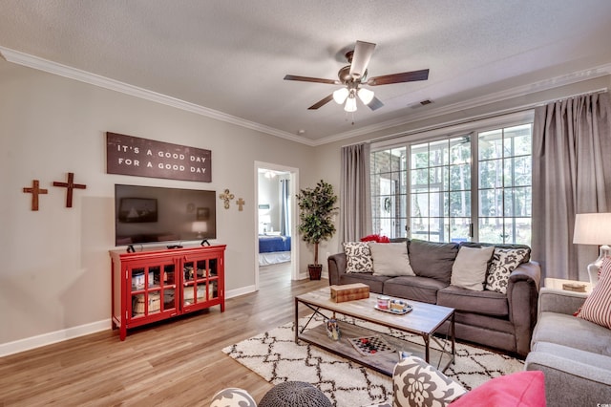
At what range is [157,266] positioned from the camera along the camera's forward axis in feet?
10.1

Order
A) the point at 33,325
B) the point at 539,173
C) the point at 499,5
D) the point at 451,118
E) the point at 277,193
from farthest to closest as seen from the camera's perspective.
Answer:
1. the point at 277,193
2. the point at 451,118
3. the point at 539,173
4. the point at 33,325
5. the point at 499,5

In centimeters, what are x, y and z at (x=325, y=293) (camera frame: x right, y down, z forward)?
(19, 89, 274)

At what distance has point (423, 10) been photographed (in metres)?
2.11

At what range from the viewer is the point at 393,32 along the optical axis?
7.75 ft

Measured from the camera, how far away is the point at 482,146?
3834 mm

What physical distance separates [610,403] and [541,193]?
296 centimetres

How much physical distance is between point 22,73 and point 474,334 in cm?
494

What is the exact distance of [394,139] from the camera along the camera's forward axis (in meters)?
4.66

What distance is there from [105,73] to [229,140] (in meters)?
1.73

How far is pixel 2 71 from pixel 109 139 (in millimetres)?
956

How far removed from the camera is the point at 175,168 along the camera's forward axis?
145 inches

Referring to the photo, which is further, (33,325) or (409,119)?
(409,119)

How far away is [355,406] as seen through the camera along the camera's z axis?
1.80m

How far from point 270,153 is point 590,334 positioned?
4.39 m

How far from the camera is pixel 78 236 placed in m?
2.94

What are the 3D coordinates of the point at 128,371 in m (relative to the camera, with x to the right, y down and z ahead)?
(-1.44, 1.36, 2.27)

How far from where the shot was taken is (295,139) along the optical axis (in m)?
5.43

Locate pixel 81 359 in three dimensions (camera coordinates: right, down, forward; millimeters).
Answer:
(-1965, 1370, 2449)

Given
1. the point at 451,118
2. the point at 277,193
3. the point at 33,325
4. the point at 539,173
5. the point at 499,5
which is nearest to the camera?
the point at 499,5

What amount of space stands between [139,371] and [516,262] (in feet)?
11.7

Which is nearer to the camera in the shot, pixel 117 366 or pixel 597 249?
pixel 117 366
